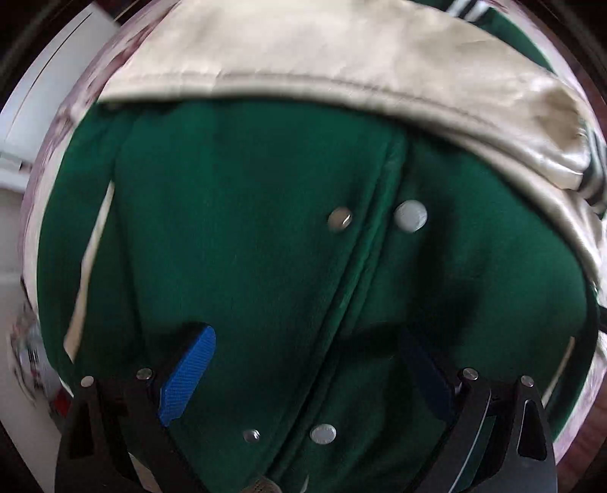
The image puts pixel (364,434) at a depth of 4 inches.
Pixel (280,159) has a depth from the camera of 5 inches.
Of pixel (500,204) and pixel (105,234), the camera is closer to pixel (500,204).
